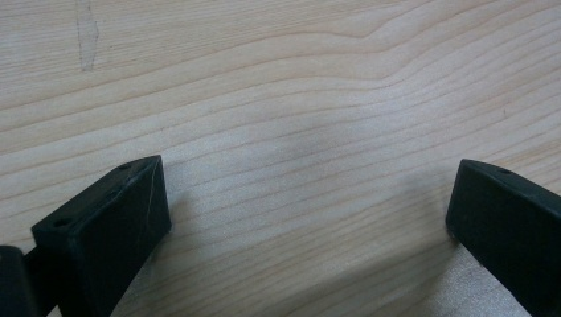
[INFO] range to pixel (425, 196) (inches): 4.0
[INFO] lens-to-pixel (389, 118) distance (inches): 4.5
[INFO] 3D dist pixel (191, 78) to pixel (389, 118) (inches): 3.3
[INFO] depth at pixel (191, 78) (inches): 4.9
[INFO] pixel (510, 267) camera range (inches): 2.6
